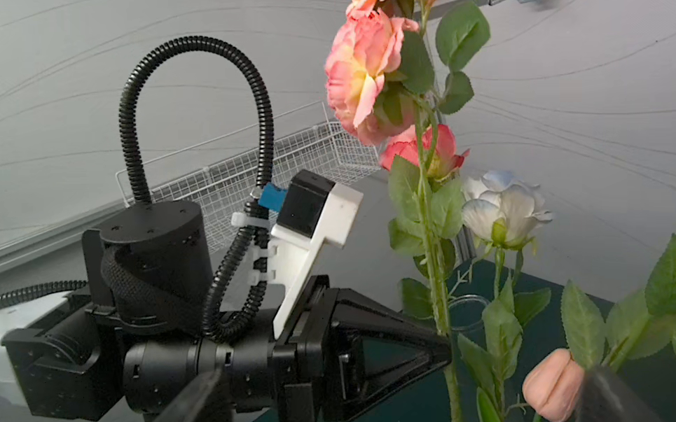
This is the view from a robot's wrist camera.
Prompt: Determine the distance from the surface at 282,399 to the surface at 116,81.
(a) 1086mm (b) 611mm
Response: (b) 611mm

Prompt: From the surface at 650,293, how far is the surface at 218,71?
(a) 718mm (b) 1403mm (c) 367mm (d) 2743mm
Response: (a) 718mm

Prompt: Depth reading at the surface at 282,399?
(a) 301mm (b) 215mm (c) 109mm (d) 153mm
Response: (a) 301mm

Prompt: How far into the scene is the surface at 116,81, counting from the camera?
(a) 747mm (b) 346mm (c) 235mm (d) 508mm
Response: (a) 747mm

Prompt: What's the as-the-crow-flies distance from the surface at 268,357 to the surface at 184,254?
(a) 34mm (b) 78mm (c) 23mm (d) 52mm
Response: (b) 78mm

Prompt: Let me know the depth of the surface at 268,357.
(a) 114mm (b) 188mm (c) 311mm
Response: (c) 311mm

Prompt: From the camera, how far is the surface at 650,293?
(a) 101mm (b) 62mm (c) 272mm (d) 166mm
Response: (c) 272mm

